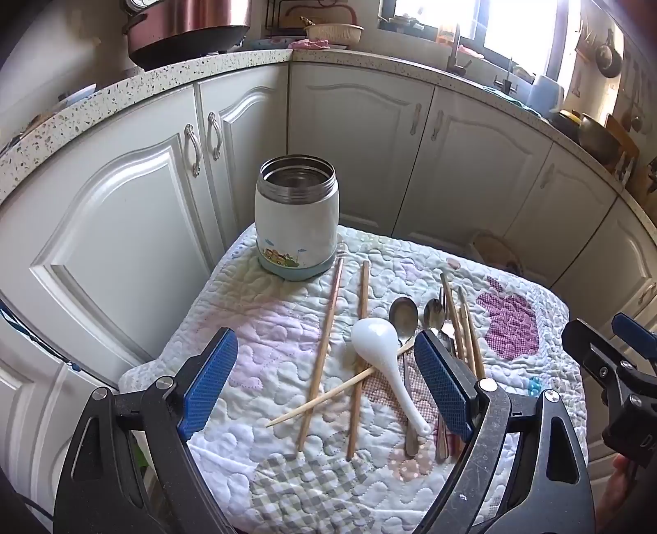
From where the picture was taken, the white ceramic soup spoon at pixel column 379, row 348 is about twenty-four centimetres away.
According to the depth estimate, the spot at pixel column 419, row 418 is twenty centimetres from the camera.
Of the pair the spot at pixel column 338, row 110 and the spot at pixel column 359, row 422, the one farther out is the spot at pixel column 338, row 110.
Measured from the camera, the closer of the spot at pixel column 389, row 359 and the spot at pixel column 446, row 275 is the spot at pixel column 389, row 359.
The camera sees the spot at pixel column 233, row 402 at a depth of twenty-one centimetres.
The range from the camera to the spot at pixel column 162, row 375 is twenty-one centimetres.
